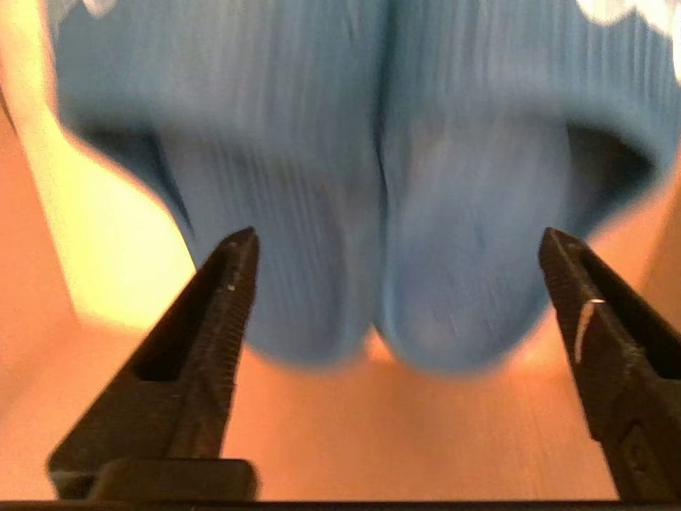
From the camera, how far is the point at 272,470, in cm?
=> 24.0 centimetres
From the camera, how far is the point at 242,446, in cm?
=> 25.1 centimetres
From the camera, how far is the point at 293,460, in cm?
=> 24.4 centimetres
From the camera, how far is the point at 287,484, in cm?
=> 23.5 centimetres
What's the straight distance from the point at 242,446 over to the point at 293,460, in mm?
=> 29 millimetres
